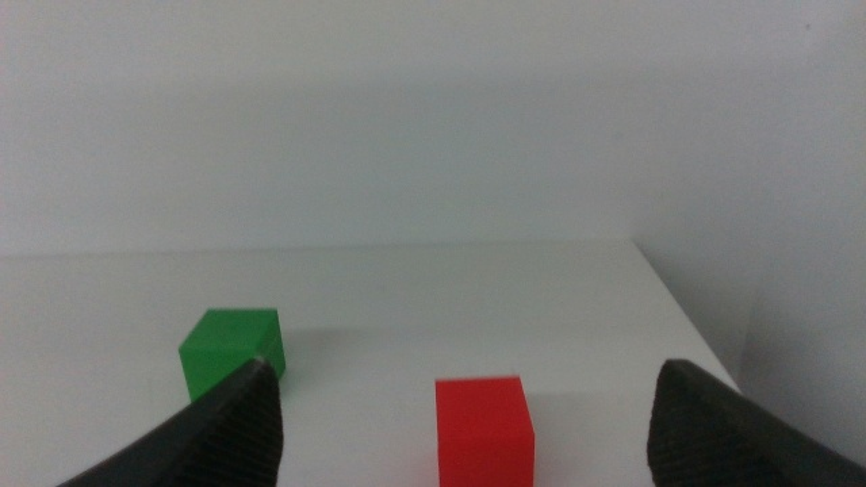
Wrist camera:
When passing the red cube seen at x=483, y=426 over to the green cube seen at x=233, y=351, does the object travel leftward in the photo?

yes

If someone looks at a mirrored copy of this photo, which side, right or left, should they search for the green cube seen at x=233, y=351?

right

